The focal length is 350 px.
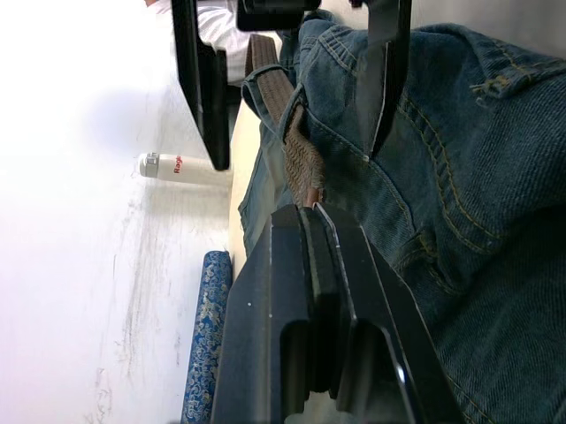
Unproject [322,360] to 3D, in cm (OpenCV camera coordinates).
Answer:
(0.8, 2.9, 6.6)

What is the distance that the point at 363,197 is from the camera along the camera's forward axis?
7.97 inches

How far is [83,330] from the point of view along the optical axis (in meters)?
0.634

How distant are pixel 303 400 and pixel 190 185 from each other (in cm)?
83.3

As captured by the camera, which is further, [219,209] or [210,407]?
[219,209]

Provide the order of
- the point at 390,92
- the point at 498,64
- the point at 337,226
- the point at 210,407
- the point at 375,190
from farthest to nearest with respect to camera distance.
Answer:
1. the point at 210,407
2. the point at 375,190
3. the point at 390,92
4. the point at 498,64
5. the point at 337,226

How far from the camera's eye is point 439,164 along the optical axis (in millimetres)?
140

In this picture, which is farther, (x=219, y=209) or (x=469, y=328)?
(x=219, y=209)

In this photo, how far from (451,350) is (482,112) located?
0.304 ft

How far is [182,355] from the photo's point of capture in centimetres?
64.5

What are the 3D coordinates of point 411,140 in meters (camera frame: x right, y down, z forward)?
(0.062, -0.033, 0.164)

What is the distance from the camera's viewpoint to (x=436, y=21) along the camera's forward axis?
16.8 centimetres

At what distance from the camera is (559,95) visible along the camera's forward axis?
0.092 m

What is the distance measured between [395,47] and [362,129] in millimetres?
42

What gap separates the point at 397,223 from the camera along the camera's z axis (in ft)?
0.561

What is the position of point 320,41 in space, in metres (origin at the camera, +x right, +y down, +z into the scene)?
(0.028, -0.118, 0.241)

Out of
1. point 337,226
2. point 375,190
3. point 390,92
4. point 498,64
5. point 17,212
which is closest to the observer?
point 337,226

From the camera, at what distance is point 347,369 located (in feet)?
0.204

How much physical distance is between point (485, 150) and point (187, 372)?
2.027ft

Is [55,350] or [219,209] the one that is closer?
[55,350]

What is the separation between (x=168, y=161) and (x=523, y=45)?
2.494ft

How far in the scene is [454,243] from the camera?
12.1 cm

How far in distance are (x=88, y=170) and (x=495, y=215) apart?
88.5 centimetres
